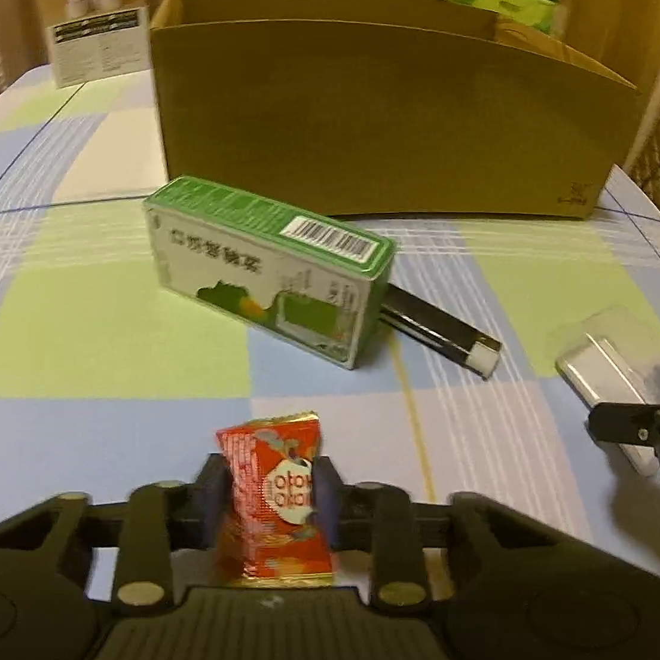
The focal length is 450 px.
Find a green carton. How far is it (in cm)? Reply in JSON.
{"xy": [266, 271], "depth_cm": 18.7}
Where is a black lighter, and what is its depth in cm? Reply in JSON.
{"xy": [440, 331], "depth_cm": 20.9}
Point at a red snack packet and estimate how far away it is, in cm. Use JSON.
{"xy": [275, 492], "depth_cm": 14.6}
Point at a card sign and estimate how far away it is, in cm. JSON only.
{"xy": [99, 47], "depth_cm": 43.2}
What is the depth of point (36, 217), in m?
0.283
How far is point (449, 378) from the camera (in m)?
0.203
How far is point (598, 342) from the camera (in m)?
0.219
